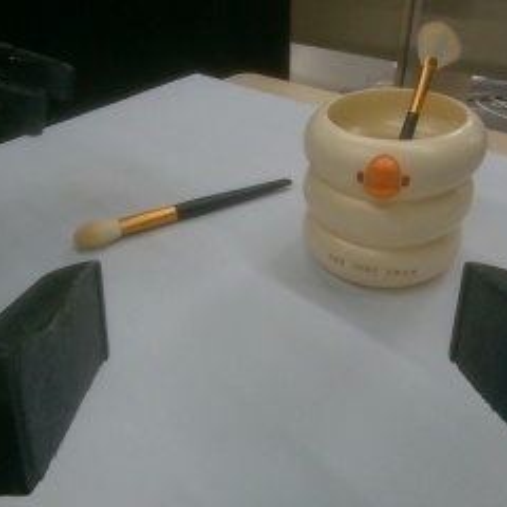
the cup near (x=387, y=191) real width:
9.4 cm
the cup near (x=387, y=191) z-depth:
23.6 cm
